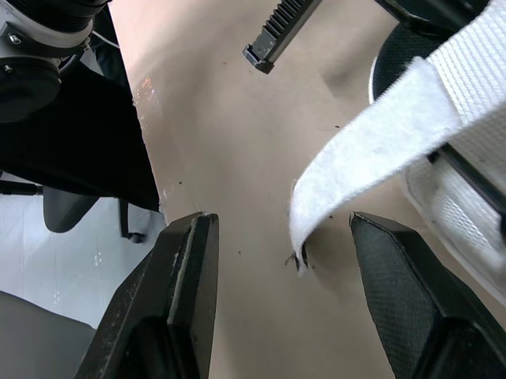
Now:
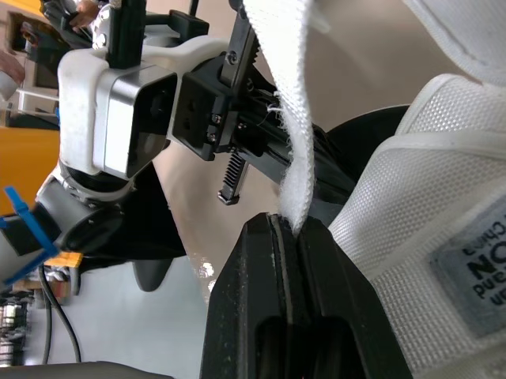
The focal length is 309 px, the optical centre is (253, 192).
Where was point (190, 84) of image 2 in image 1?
out of view
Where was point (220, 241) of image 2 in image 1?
[212, 148]
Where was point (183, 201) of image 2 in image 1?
[160, 96]
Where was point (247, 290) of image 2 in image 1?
on the gripper
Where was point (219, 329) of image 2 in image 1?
on the gripper
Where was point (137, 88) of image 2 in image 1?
out of view
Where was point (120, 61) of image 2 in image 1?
out of view
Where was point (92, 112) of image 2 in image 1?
out of view
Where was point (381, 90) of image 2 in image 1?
out of view
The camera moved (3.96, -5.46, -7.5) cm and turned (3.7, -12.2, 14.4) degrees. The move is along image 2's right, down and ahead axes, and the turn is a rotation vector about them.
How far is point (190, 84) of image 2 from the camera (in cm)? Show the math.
Same point in image 1: out of view, so can't triangulate
Depth ≈ 14.7 cm
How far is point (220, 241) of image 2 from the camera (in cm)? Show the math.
Same point in image 1: (212, 148)
Lens distortion: small
With the camera's turn undone = (212, 148) rotated by (-3.7, 12.2, -14.4) degrees = (270, 172)
Disparity in y = 172 - 241 = -69 px
Pixels from centre = 172 - 192 = -20 px
Depth = (focal length × move down - pixels from centre × move ahead) / disparity = (309 × (-5.46) - (-20) × (-7.5)) / (-69) = (-1687.14 - 150) / (-69) = -1837.14 / (-69) = 26.6 cm
